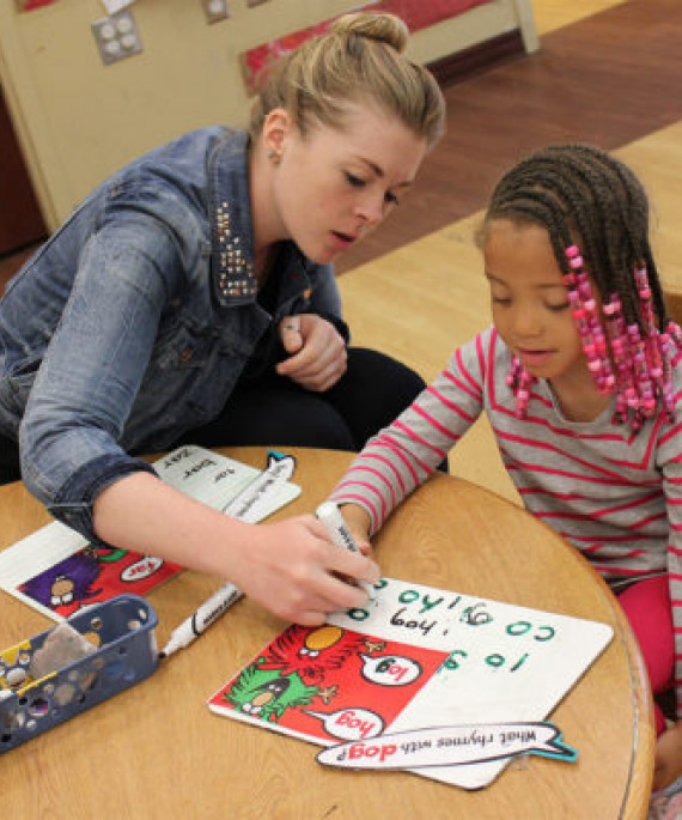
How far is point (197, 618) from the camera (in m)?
1.06
